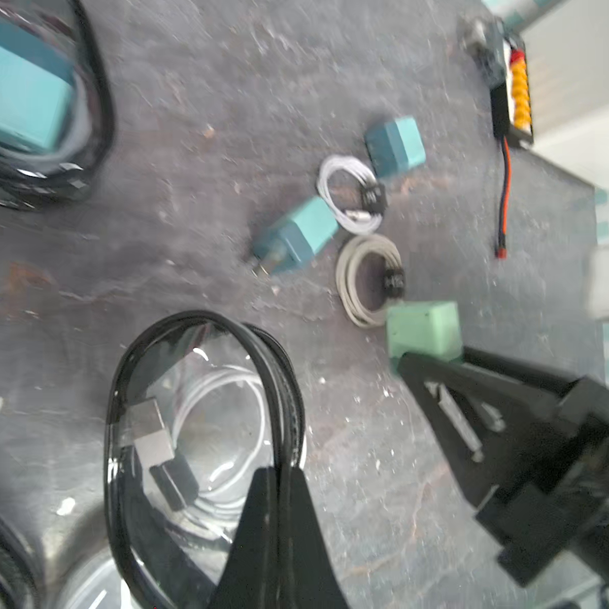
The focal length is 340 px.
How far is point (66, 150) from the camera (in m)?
0.167
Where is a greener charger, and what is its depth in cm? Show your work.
Position in the image: (298, 235)
Edge pixels: (253, 267), (333, 214)
Span in the image = √((333 - 253)² + (267 - 214)²) = 96 px
Real span ≈ 6.4 cm
Distance = focal length × real span / span in the image = 340 × 6.4 / 96 = 22.7 cm
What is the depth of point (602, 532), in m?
0.145
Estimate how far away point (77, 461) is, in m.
0.178
